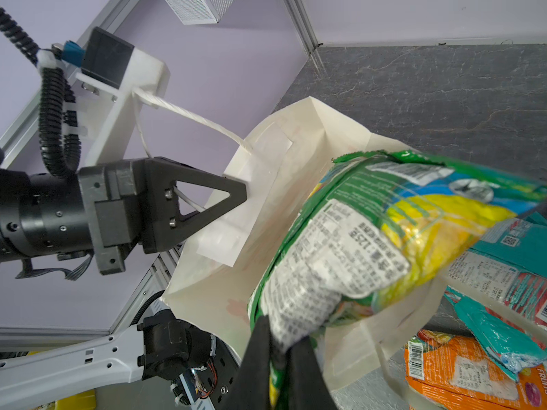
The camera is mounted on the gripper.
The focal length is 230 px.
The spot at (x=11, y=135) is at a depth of 0.397 m.
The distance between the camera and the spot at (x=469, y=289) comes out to 0.255 m.
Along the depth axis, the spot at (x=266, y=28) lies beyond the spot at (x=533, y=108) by 0.282 m.
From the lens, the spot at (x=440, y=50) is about 0.458 m away.
